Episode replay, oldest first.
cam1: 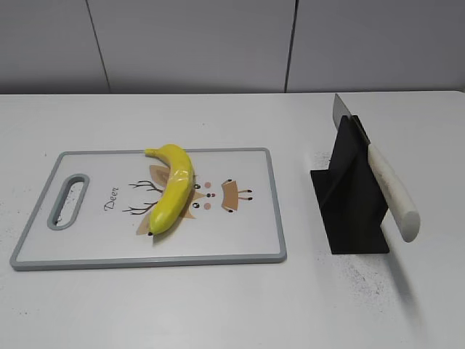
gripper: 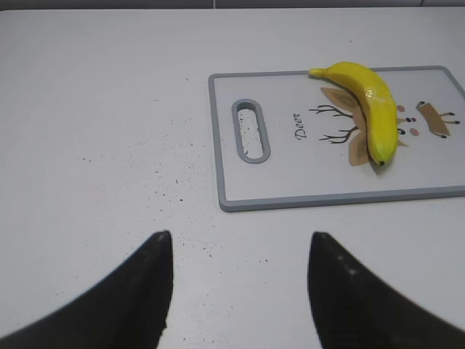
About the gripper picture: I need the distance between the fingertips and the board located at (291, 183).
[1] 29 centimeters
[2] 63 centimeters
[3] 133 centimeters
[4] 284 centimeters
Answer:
1
